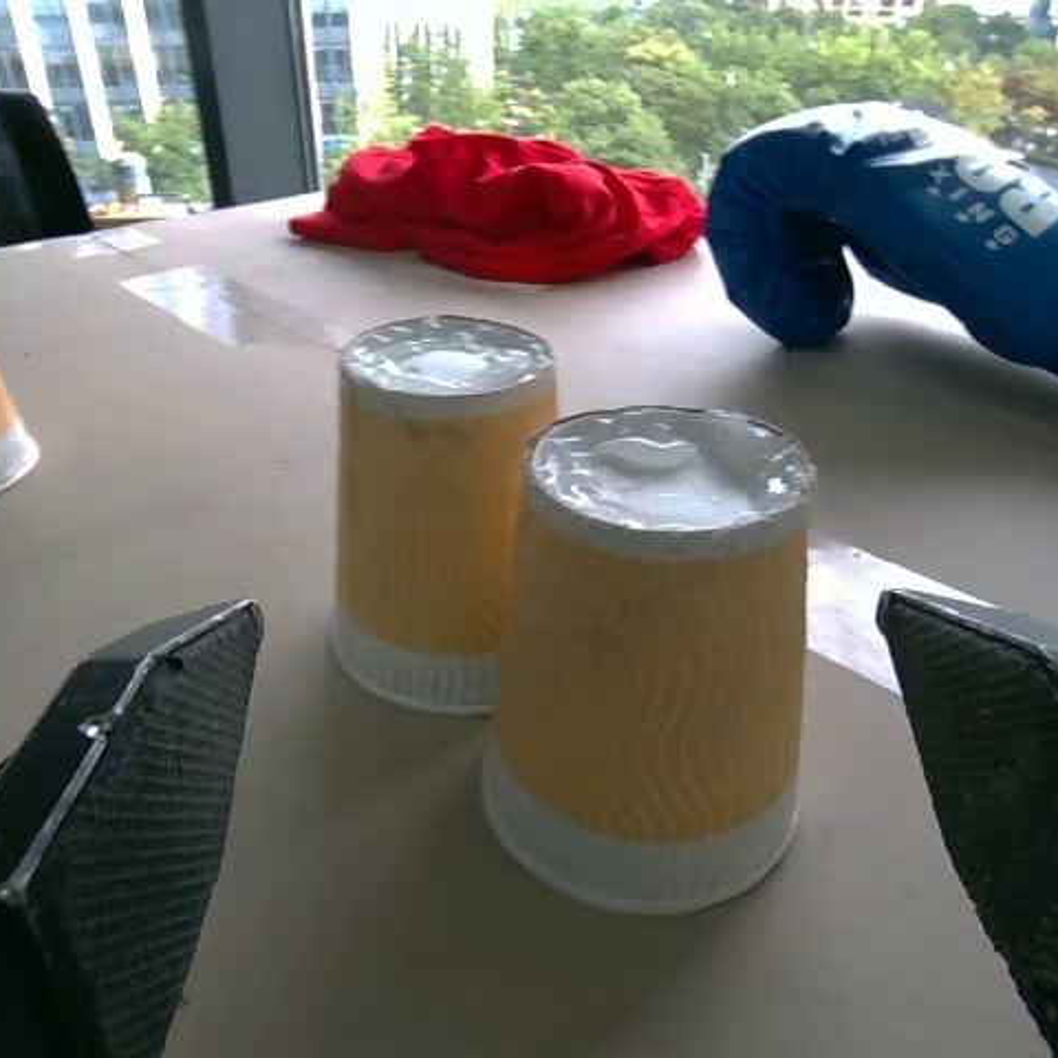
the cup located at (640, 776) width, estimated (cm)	5.7
